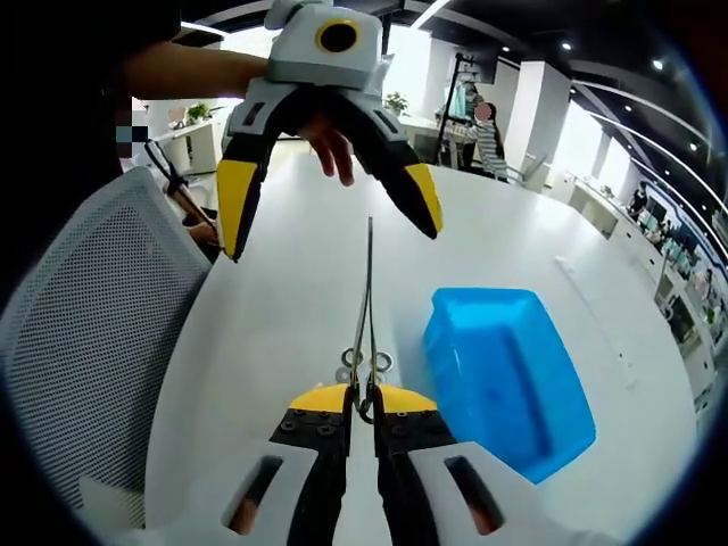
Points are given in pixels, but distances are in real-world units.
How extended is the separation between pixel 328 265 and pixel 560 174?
11.405 ft

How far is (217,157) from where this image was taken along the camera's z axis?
250.5 centimetres

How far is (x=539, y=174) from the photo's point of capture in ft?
9.157

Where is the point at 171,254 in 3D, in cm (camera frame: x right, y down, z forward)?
(-21.8, -2.7, 20.4)

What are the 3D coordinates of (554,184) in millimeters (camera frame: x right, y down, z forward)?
(2539, -1255, 2301)

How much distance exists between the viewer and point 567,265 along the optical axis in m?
0.357

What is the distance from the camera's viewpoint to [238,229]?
9.6cm

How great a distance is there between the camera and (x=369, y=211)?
0.389 metres

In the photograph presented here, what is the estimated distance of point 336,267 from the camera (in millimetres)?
277

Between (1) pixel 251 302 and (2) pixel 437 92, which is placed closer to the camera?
(1) pixel 251 302

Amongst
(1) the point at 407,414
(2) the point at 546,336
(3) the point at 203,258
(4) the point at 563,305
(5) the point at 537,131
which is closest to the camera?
(1) the point at 407,414

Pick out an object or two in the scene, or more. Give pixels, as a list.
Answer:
- tweezers [366, 296]

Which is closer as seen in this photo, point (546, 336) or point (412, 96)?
point (546, 336)

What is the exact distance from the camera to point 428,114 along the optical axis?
3169 millimetres

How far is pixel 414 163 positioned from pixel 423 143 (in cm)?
276.6

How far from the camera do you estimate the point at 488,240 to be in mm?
372

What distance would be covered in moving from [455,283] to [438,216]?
0.158 m

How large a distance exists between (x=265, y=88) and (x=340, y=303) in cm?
20.1
